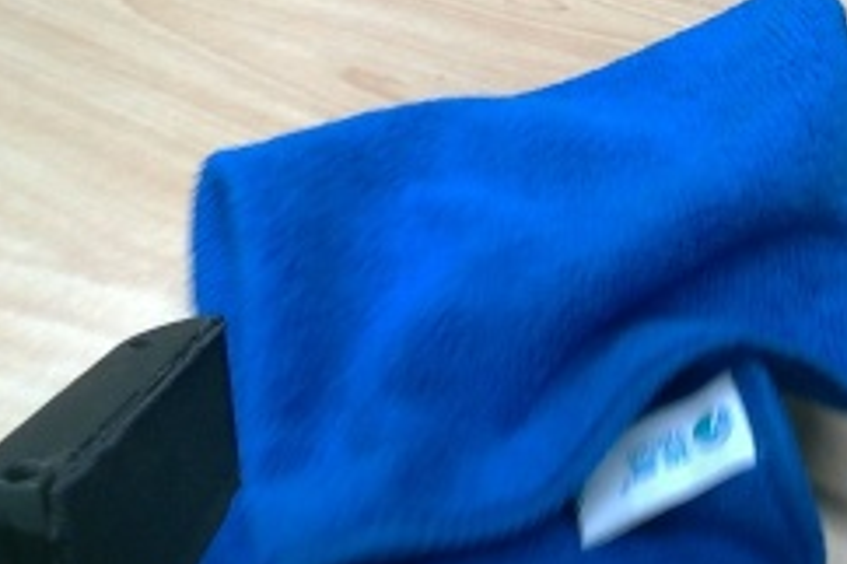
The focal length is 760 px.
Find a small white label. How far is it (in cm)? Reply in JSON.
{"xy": [666, 460], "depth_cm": 13.2}
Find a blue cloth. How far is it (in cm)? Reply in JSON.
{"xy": [533, 338], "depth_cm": 13.9}
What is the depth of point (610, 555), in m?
0.131
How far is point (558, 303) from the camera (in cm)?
13.9
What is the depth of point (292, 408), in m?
0.144
